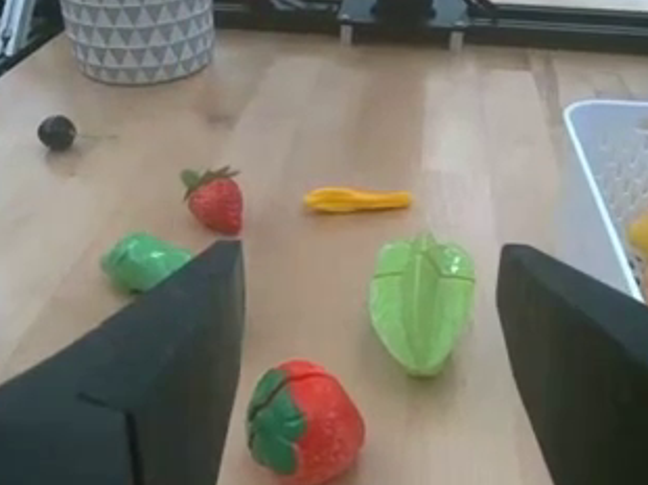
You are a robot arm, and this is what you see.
Hauling the tiny dark fruit at [59, 128] over to the large strawberry at [304, 421], which side of the tiny dark fruit at [59, 128] is the trailing side, left or right? Answer in JSON.
=> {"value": "left"}
From the viewpoint of someone looking back toward the camera, is the large strawberry at [304, 421] left of the tiny dark fruit at [59, 128]? Answer in JSON.
=> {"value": "yes"}
If you stood in front of the camera looking at it, would the small strawberry at [212, 189] be on your right? Answer in JSON.
=> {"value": "yes"}
